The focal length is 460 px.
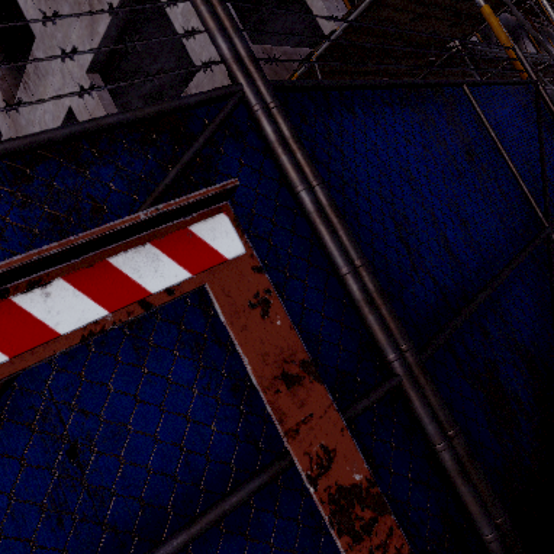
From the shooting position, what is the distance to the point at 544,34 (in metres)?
23.2

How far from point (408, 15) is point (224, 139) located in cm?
601

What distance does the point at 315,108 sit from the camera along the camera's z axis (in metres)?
1.89

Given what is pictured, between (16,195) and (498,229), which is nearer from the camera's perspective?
(16,195)

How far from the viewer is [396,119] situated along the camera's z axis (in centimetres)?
230

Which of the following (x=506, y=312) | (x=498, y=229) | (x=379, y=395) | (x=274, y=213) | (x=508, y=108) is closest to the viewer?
(x=379, y=395)

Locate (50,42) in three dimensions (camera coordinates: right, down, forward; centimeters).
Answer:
(-498, -522, 1023)

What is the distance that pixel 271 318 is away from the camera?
3.73 feet

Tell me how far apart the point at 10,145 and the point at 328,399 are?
3.53 ft

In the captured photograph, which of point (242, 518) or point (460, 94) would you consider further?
point (460, 94)

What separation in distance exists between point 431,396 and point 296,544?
0.61 meters

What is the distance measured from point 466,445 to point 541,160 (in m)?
2.76

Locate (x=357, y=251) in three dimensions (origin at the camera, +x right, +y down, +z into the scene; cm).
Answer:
(28, -9, 159)

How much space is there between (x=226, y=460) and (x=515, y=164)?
2867 millimetres

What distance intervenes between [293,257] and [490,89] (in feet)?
9.35

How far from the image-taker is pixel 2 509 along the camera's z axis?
3.88 ft

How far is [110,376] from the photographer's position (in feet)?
4.35

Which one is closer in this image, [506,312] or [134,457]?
[134,457]

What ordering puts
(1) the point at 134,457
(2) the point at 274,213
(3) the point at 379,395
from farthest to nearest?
(2) the point at 274,213
(3) the point at 379,395
(1) the point at 134,457

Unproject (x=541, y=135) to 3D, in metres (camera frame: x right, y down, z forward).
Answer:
(2.19, -1.17, 3.63)

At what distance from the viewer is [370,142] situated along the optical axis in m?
2.06

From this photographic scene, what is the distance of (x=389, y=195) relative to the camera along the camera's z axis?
6.53ft

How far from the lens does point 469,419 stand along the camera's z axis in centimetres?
174
